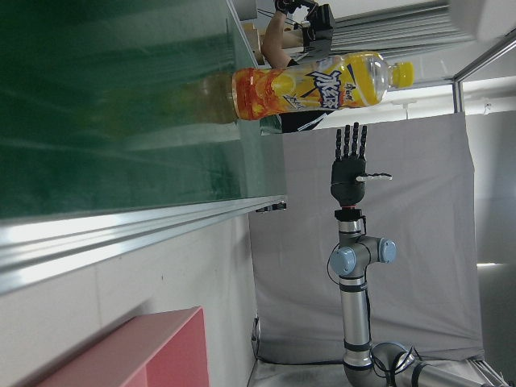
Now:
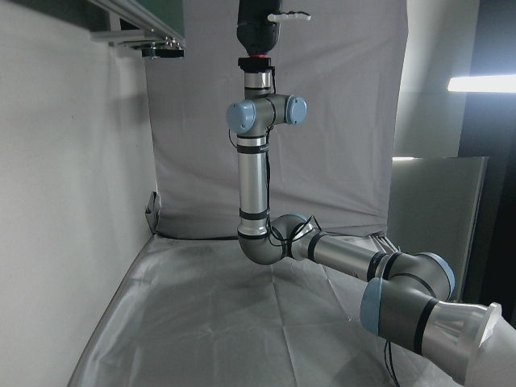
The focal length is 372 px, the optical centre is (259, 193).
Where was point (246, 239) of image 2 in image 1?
[352, 370]
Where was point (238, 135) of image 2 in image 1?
[340, 276]
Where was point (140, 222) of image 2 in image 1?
[249, 350]
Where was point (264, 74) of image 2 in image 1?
[355, 222]
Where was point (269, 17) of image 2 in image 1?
[358, 178]
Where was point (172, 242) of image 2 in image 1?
[274, 367]
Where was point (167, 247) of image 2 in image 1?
[271, 373]
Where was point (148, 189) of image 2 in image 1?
[252, 317]
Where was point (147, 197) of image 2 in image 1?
[251, 325]
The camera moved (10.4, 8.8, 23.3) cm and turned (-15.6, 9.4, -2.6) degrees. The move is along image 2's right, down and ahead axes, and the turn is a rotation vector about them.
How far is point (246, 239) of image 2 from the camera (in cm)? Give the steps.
Same point in image 1: (352, 370)
Lens distortion: small
Corrected for the turn = (352, 370) rotated by (15.6, -9.4, 2.6) degrees = (279, 257)
Shift in x = 279 - 246 = 33 px
Pixels from centre = 279 - 259 = 20 px
Depth = (focal length * move right - pixels from centre * move ahead) / shift = (372 * 10.4 - 20 * 23.3) / 33 = (3868.8 - 466) / 33 = 3402.8 / 33 = 103.1 cm
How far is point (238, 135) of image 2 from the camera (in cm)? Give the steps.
Same point in image 1: (340, 276)
Lens distortion: small
Corrected for the turn = (340, 276) rotated by (15.6, -9.4, 2.6) degrees = (275, 175)
Shift in y = 175 - 135 = 40 px
Pixels from centre = 175 - 193 = -18 px
Depth = (focal length * move down - pixels from centre * move ahead) / shift = (372 * 8.8 - (-18) * 23.3) / 40 = (3273.6 - (-419.4)) / 40 = 3693 / 40 = 92.3 cm
